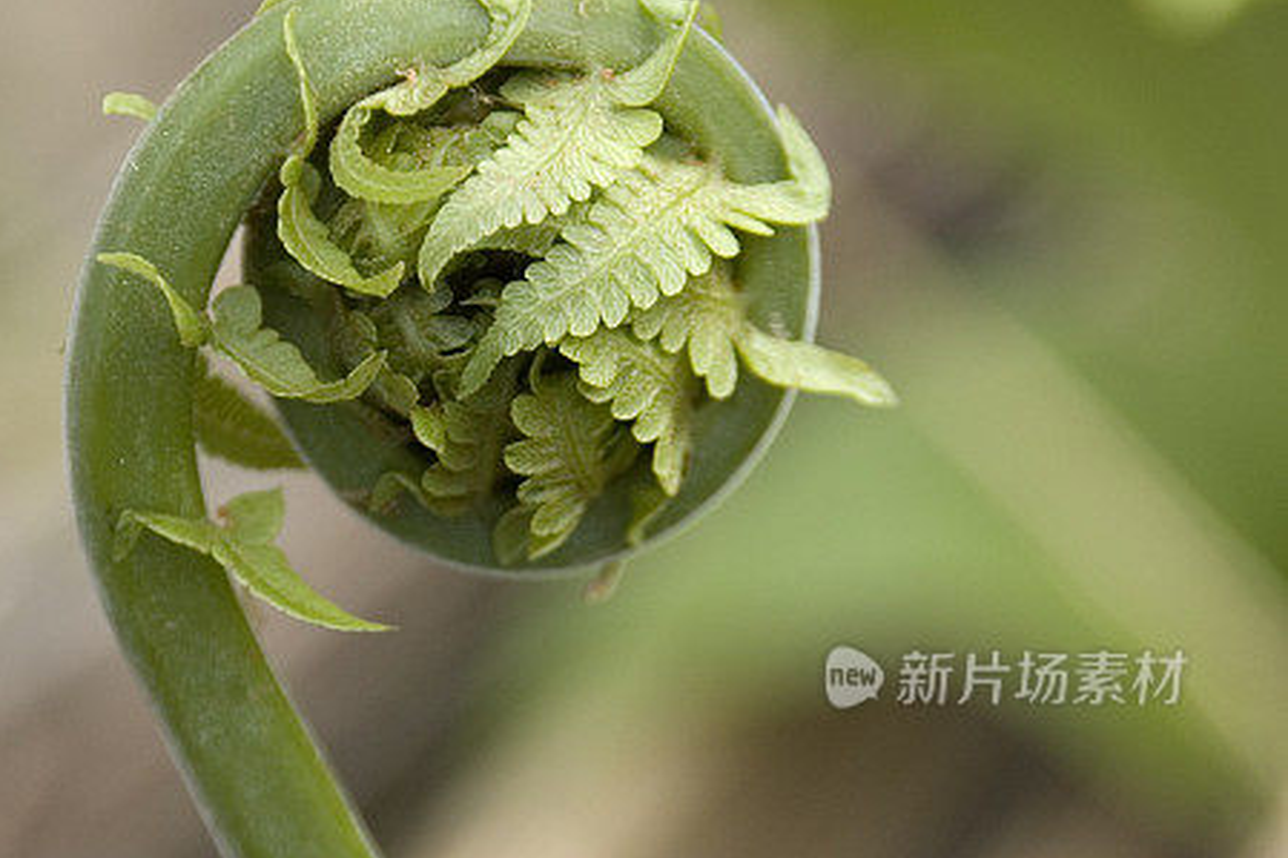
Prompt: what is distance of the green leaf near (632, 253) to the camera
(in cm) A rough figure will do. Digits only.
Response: 16

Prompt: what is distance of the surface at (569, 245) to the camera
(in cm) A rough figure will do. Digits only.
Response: 16

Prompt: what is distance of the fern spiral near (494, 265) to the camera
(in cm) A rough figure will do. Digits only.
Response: 16

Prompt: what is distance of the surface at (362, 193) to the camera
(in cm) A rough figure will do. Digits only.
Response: 15

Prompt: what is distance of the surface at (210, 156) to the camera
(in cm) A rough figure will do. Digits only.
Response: 15

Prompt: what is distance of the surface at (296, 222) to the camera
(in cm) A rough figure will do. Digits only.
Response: 15

